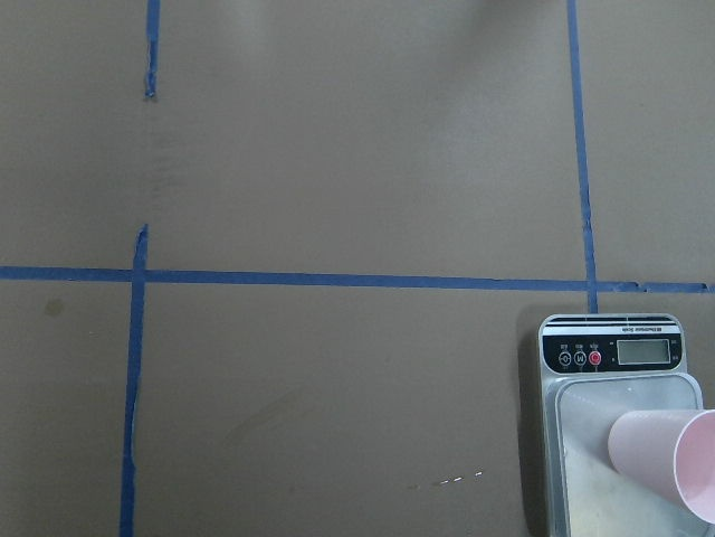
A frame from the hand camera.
Prompt: Quick check: how far is the surface at (208, 94) from the surface at (104, 298)? I need it in mm. Just the number.
Response: 187

Prompt: How far off is the surface at (104, 298) from whoever took this picture? I need it in mm. Just the number.
Response: 402

Prompt: The surface at (209, 227) or the surface at (543, 112), which one's closer?
Response: surface at (209, 227)

